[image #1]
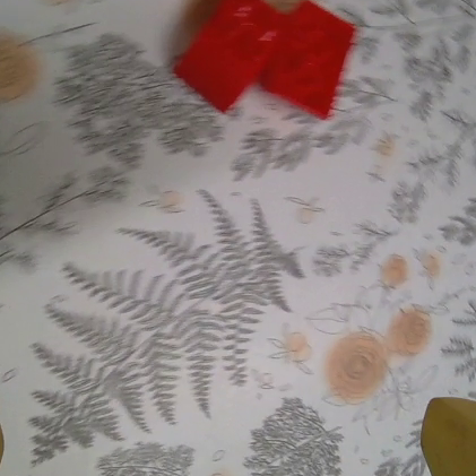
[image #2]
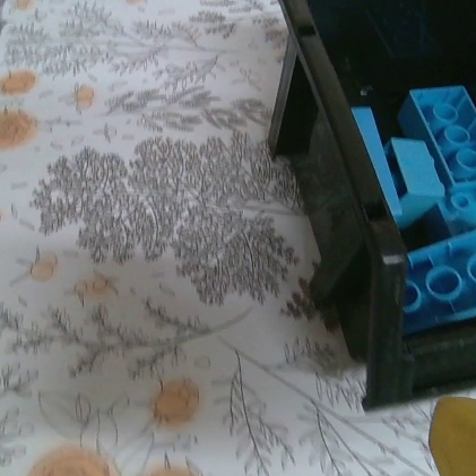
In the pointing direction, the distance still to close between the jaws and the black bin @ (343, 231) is 0.083 m.
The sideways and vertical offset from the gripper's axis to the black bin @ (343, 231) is 0.050 m to the right and 0.010 m up.
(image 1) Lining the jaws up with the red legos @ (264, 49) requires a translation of 0.025 m to the right and 0.071 m up.
